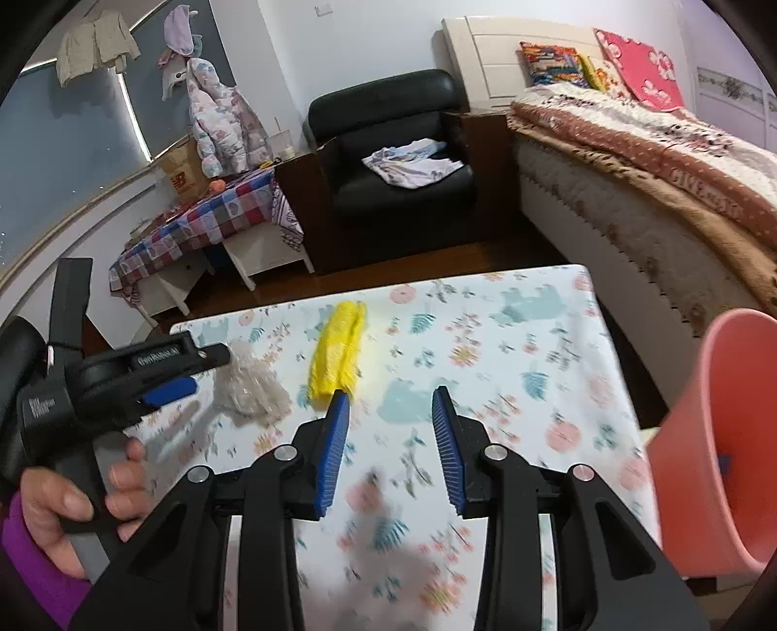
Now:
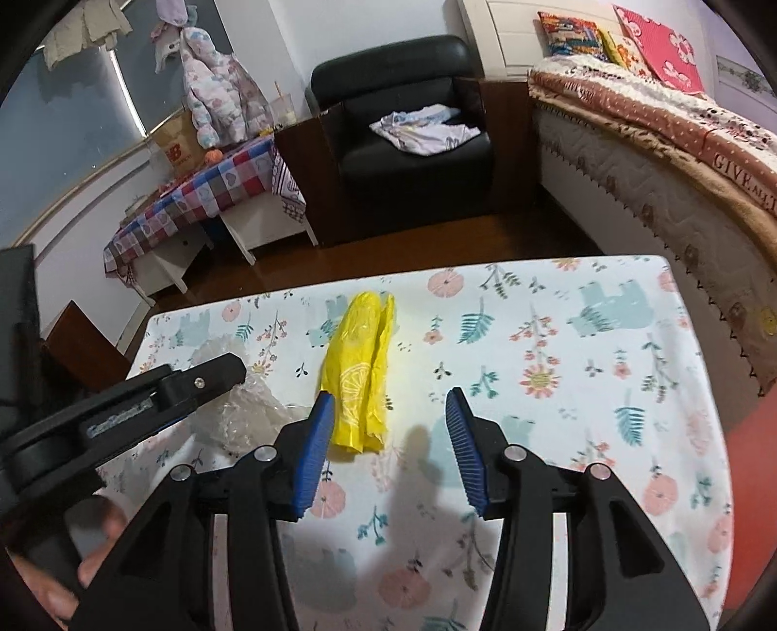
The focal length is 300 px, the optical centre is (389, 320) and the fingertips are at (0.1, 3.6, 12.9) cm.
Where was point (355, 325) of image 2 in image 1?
[337, 322]
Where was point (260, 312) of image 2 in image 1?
[269, 318]
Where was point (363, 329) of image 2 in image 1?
[343, 324]
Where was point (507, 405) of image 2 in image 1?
[438, 371]
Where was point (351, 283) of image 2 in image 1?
[337, 296]
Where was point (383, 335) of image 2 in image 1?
[357, 328]
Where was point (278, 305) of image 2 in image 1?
[284, 312]
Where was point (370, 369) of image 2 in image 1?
[346, 348]
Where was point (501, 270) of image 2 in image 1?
[442, 283]
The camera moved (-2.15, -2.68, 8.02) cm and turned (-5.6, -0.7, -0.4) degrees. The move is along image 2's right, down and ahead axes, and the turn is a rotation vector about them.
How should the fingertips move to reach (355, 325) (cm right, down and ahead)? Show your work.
In image 1: (337, 322)
Lens distortion: small
Without the rotation = (337, 322) rotated by (5.6, 0.7, 0.4) degrees = (341, 292)
Parallax in y = 292 − 325 = -33 px
Pixels from centre = 292 − 320 = -28 px
Depth = (focal length × move down − pixels from centre × move ahead) / parallax = (300 × (-2.68) − (-28) × 8.02) / (-33) = (-804 − (-224.56)) / (-33) = -579.44 / (-33) = 17.6 cm
Right of the camera = (x − centre x) × depth / focal length = (355 − 389) × 17.6 / 300 = -2.0 cm
Down from the camera = (y − centre y) × depth / focal length = (325 − 320) × 17.6 / 300 = 0.3 cm
From the fingertips = (right, down, depth) − fingertips = (-2.0, 0.3, 17.6) − (0.1, 3.6, 12.9) = (-2.1, -3.3, 4.7) cm
Would closing now pinch that exact spot? no
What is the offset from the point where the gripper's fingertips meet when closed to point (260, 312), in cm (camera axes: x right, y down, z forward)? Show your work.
In image 1: (269, 318)
Lens distortion: small
Without the rotation = (269, 318) rotated by (5.6, 0.7, 0.4) degrees = (273, 288)
Parallax in y = 288 − 312 = -24 px
Pixels from centre = 288 − 320 = -32 px
Depth = (focal length × move down − pixels from centre × move ahead) / parallax = (300 × (-2.68) − (-32) × 8.02) / (-24) = (-804 − (-256.64)) / (-24) = -547.36 / (-24) = 22.8 cm
Right of the camera ≈ -10.6 cm
Down from the camera ≈ -0.6 cm
From the fingertips = (right, down, depth) − fingertips = (-10.6, -0.6, 22.8) − (0.1, 3.6, 12.9) = (-10.7, -4.2, 9.9) cm
Would closing now pinch that exact spot? no
